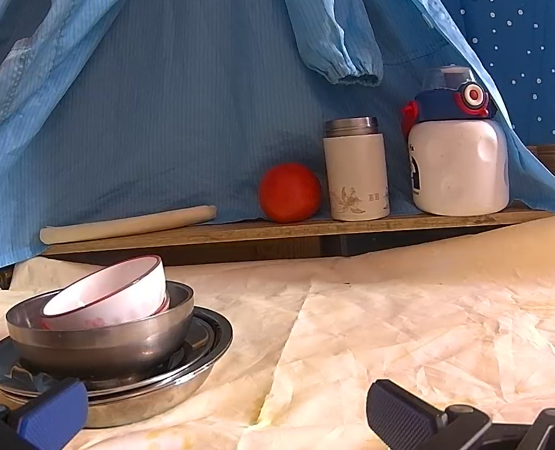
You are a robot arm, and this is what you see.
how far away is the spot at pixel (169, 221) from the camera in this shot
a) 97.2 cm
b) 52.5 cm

b

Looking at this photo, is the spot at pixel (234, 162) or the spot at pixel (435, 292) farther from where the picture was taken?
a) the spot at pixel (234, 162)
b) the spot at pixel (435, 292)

a

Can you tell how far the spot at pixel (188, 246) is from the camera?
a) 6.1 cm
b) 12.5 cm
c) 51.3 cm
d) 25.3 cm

c

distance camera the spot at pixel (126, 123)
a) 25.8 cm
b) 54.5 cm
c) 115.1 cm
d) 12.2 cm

b

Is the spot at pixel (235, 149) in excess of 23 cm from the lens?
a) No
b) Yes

b

